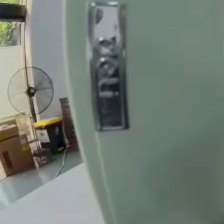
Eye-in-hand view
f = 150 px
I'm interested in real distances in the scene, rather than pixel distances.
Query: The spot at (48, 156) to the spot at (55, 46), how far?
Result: 208cm
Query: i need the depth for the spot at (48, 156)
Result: 241cm
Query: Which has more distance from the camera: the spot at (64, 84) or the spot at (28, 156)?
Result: The spot at (64, 84)
